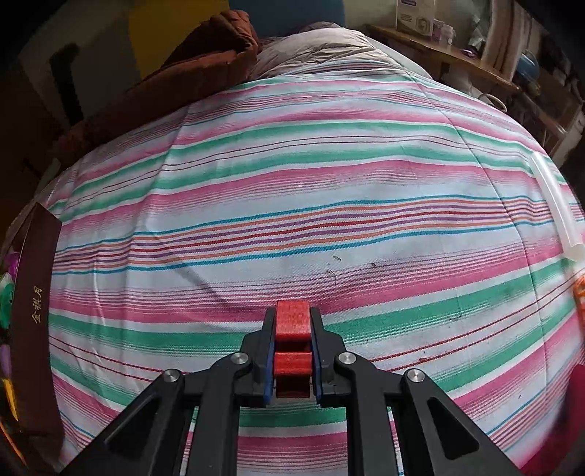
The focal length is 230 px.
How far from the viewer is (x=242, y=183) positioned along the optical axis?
0.544 feet

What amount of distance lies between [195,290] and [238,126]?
0.556 feet

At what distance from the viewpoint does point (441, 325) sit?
0.108 m

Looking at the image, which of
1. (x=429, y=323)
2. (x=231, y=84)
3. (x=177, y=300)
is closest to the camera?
(x=429, y=323)

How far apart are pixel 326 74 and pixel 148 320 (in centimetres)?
36.6

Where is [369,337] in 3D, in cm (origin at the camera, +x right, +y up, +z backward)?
(4.2, -4.4, -11.1)

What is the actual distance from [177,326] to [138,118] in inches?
12.46

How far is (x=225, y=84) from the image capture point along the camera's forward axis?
0.223 meters

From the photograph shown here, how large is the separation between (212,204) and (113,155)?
230 mm

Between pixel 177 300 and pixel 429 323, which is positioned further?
pixel 177 300

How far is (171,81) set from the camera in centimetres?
19.9

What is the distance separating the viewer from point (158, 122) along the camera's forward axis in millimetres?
235

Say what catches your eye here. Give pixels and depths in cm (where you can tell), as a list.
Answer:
- red plastic block (292, 322): 9.7 cm
- bedspread (310, 164): 16.7 cm
- clear tube (555, 205)

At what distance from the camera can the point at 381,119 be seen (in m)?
0.188

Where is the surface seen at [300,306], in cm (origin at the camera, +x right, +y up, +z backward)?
(0.5, -2.3, -10.4)

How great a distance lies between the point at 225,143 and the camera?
19.0 cm

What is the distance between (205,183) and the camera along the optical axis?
6.70 inches

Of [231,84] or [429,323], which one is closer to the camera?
[429,323]
